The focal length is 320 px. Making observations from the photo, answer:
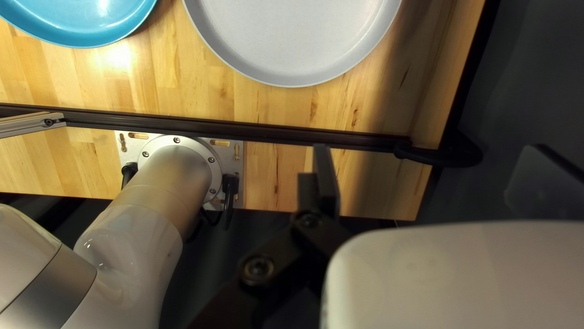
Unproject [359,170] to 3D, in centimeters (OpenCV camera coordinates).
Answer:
(10.8, 1.1, 49.1)

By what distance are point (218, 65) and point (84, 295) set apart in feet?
0.970

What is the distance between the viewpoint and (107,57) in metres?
0.419

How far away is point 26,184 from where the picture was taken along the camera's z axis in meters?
0.521

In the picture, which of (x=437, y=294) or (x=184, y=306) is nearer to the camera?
(x=437, y=294)

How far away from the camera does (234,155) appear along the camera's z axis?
0.478 m

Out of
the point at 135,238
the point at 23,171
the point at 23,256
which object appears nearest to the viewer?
the point at 23,256

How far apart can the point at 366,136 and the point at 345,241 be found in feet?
1.278

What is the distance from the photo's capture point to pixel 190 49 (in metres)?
0.411

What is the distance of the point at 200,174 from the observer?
1.428 ft

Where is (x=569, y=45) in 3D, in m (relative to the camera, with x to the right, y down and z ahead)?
(0.300, -0.125, 0.344)

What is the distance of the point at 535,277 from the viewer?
0.214 ft

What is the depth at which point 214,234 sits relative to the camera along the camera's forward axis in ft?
1.900

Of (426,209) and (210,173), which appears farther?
(426,209)

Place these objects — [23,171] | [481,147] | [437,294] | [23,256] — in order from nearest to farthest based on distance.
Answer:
[437,294] < [23,256] < [481,147] < [23,171]

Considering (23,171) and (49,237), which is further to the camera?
(23,171)

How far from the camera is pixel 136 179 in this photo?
384 mm

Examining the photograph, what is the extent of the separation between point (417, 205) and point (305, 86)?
0.877 ft

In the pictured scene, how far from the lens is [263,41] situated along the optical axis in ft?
1.310

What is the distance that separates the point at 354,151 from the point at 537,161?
345mm

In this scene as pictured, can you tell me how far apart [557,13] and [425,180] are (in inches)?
9.92

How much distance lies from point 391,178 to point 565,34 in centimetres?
26.3

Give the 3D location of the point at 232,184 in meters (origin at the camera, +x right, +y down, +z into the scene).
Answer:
(-0.086, 0.033, 0.496)
